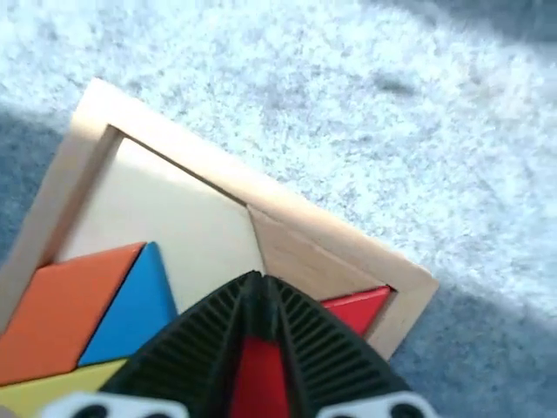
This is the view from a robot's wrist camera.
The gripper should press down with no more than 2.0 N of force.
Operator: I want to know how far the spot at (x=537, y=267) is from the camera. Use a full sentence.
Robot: The camera is separated from the spot at (x=537, y=267) by 12.5 cm.
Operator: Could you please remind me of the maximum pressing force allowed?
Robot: 2.0 N
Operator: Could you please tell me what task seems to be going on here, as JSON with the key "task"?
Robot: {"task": "fitting shaped pieces into a puzzle tray"}
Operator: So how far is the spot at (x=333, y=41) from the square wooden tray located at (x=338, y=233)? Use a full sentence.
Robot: The estimated distance from the square wooden tray located at (x=338, y=233) to the spot at (x=333, y=41) is 5.9 cm.
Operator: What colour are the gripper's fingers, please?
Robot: The gripper's fingers are black.
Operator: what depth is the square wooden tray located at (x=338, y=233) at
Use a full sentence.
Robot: Seen from the camera, the square wooden tray located at (x=338, y=233) lies at a depth of 12.6 cm.
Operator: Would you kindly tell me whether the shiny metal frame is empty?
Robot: The frame is wooden, and not empty.
